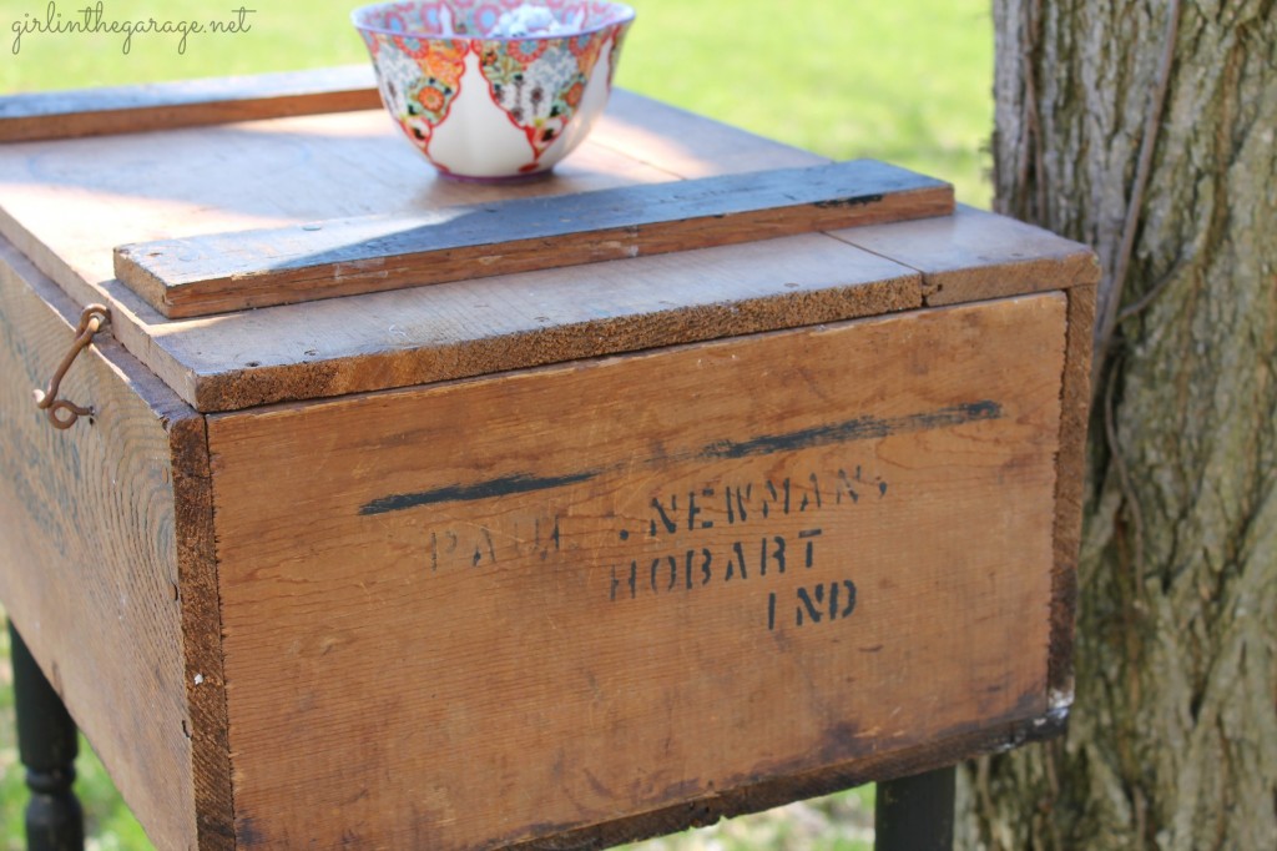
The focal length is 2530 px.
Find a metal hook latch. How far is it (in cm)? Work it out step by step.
Location: (80, 345)
Edges: (54, 427), (96, 305)
Size in pixels = √((96 - 54)² + (427 - 305)²) = 129 px
True size ≈ 5.7 cm
Depth = focal length · true size / size in pixels = 2530 · 5.7 / 129 = 111.8 cm
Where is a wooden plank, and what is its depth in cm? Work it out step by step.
Location: (518, 236)
Edges: (127, 281), (945, 185)
Size in pixels = √((945 - 127)² + (281 - 185)²) = 824 px
True size ≈ 38.4 cm
Depth = focal length · true size / size in pixels = 2530 · 38.4 / 824 = 117.9 cm
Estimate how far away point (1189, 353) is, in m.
1.343
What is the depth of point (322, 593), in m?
1.069
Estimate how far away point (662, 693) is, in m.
1.156
